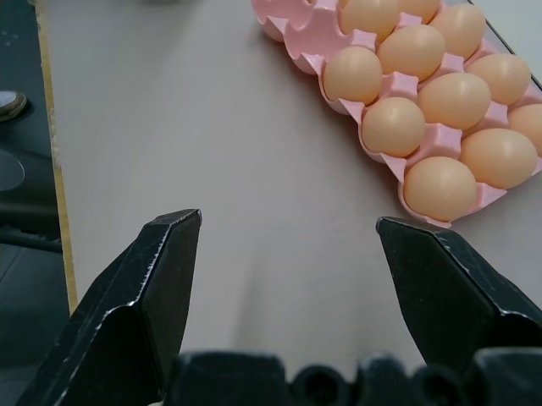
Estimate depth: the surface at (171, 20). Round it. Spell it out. twenty-eight centimetres
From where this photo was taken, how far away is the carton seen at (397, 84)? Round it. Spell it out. twenty-two centimetres
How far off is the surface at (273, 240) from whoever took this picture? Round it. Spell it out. twenty centimetres
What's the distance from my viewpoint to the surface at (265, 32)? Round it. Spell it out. twenty-eight centimetres
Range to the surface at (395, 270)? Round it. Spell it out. nine centimetres
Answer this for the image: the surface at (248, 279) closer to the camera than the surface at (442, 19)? yes
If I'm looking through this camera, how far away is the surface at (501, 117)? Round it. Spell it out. twenty-one centimetres
